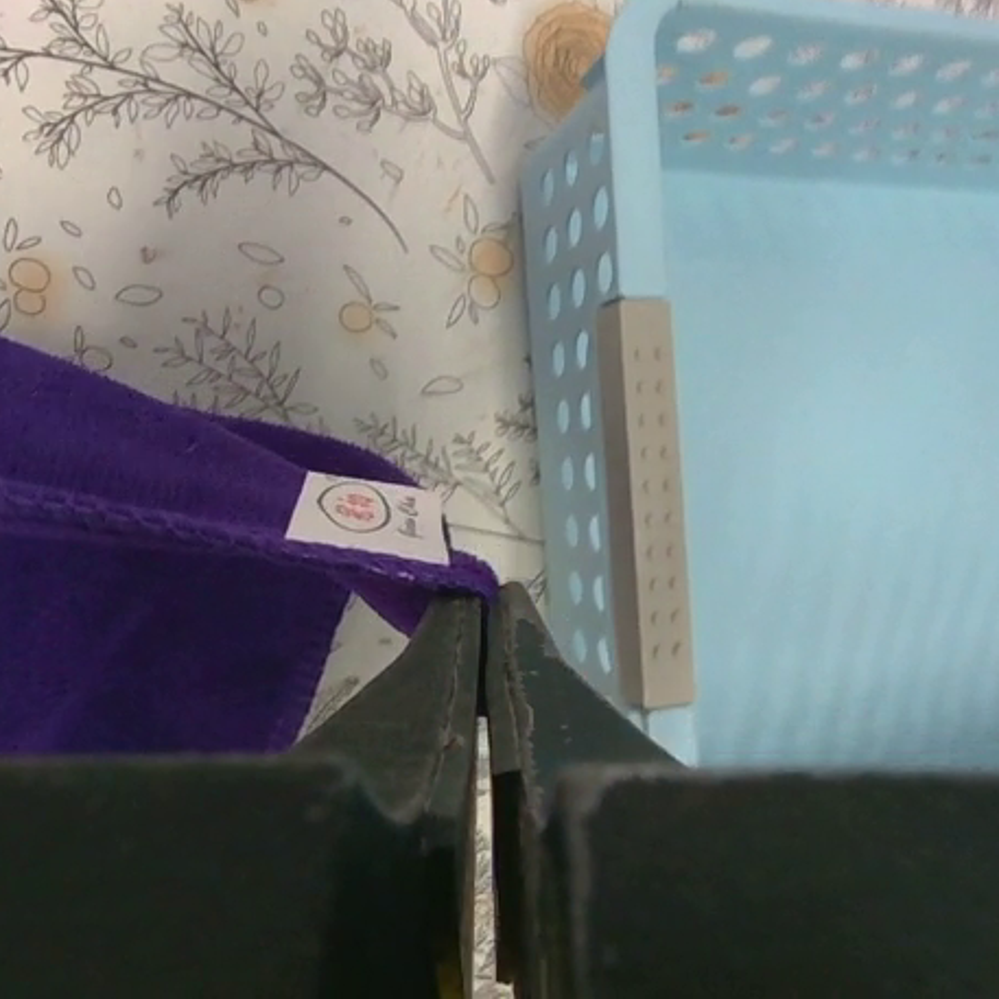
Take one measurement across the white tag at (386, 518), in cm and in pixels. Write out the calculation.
True size ≈ 2.4 cm
Endpoints: (298, 504), (442, 528)
Apparent size = √((442 - 298)² + (528 - 504)²) = 146 px
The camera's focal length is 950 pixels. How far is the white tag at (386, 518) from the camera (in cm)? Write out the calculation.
Distance from the camera = focal length · true size / apparent size = 950 · 2.4 / 146 = 15.6 cm
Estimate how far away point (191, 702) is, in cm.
22.1
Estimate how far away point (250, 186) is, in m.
0.240
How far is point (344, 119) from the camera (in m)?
0.250
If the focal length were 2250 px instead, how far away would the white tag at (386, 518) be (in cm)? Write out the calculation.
Distance from the camera = focal length · true size / apparent size = 2250 · 2.4 / 146 = 37.0 cm
